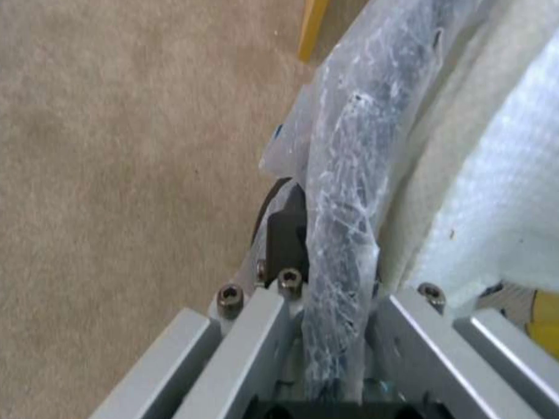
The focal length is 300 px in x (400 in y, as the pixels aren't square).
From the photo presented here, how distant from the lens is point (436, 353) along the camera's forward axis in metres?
0.073

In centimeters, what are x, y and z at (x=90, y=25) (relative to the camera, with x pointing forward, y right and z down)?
(53.0, -34.0, -24.8)

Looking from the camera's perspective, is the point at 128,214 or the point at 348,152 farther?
the point at 128,214

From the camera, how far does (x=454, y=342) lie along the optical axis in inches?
2.95

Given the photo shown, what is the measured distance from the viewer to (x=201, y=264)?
17.00 inches

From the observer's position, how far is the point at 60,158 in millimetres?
433

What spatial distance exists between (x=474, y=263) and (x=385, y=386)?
68 millimetres

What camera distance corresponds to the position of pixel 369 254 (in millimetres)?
92

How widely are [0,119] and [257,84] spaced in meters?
0.400

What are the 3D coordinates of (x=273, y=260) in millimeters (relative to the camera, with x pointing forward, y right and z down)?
(112, -2, 14)

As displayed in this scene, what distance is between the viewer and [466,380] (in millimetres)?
66

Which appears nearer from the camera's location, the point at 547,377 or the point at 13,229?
the point at 547,377

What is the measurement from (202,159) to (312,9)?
1.100ft

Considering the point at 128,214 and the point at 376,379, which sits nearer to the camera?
the point at 376,379

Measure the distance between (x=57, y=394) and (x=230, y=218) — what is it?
265 millimetres

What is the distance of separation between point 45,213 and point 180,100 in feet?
0.778

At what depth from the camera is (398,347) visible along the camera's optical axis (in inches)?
3.46

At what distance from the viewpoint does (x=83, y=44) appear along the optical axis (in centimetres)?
51.2

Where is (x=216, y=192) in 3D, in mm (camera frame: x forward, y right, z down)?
(476, -100, -20)

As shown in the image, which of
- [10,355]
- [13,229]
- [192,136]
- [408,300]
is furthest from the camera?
[192,136]

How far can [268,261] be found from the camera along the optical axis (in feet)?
0.368

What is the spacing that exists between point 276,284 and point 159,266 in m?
0.357

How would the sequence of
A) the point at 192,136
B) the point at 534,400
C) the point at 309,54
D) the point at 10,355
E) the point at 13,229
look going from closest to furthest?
the point at 534,400
the point at 10,355
the point at 13,229
the point at 192,136
the point at 309,54
